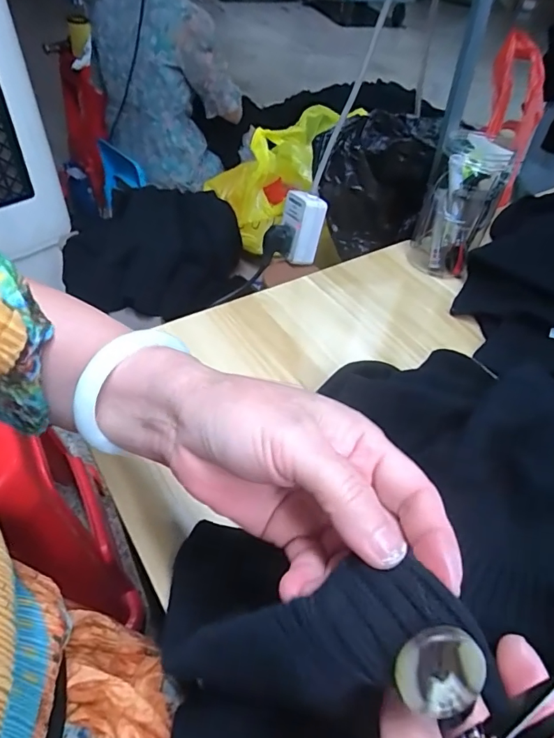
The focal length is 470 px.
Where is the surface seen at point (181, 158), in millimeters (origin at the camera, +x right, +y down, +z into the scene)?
(-296, -649, 1449)

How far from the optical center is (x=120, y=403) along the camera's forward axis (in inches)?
8.96

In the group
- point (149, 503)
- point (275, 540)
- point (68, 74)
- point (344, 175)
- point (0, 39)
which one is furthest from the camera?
point (68, 74)

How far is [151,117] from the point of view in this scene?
4.574 ft

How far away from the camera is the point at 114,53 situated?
1326 mm

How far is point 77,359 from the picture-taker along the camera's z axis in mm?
254

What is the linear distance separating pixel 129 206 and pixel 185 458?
2.582 feet

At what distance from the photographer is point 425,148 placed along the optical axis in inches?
23.35

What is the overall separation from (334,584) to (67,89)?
7.265 feet

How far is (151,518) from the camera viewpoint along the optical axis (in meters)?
0.355

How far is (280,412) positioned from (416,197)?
54.8 cm

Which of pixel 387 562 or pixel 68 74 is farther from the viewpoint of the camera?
pixel 68 74

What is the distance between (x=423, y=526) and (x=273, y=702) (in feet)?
0.381

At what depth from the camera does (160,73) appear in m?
1.297

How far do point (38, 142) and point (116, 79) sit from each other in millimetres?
439

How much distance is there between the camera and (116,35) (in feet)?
4.309

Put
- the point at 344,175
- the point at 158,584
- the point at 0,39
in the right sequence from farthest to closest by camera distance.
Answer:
1. the point at 0,39
2. the point at 344,175
3. the point at 158,584

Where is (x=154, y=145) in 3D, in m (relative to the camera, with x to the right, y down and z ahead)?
(-0.377, -0.689, 1.448)

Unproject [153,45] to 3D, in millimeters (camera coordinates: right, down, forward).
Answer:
(-328, -858, 1247)

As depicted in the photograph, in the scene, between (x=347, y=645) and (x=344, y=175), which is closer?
(x=347, y=645)

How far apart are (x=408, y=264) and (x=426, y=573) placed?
1.686 ft

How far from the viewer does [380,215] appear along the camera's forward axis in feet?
2.068

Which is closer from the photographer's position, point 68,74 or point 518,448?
point 518,448
